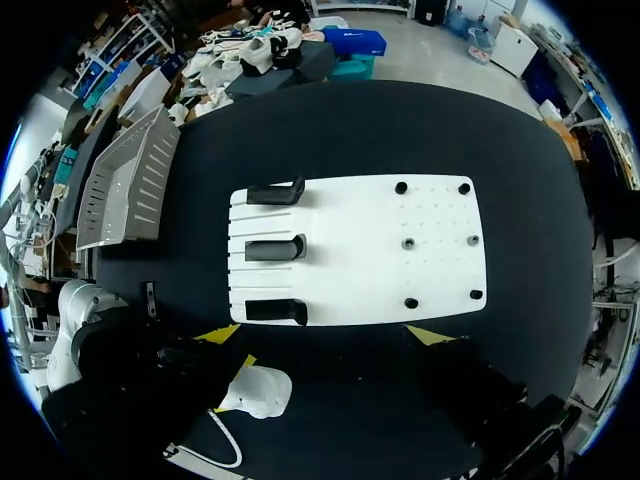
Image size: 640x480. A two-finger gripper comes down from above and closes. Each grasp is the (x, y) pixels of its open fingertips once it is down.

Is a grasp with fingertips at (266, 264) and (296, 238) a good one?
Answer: No

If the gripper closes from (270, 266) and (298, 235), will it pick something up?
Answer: No

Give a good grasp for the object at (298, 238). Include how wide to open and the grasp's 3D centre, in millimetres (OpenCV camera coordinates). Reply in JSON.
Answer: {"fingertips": [[280, 231], [282, 271]], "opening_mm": 42, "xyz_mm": [-45, 0, 215]}

